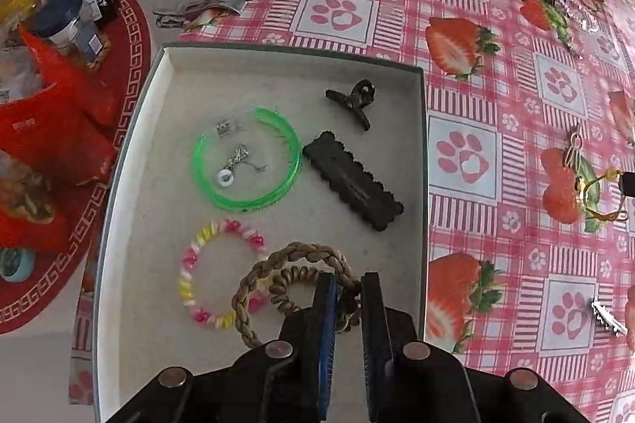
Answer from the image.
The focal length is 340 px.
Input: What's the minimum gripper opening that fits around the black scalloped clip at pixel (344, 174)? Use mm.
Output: 27 millimetres
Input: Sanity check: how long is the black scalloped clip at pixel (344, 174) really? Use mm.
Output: 79 millimetres
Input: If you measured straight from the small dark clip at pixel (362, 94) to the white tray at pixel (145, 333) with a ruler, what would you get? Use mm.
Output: 236 millimetres
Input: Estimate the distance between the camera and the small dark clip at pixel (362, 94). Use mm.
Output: 252 millimetres
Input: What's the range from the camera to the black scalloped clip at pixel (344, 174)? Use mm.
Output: 243 millimetres
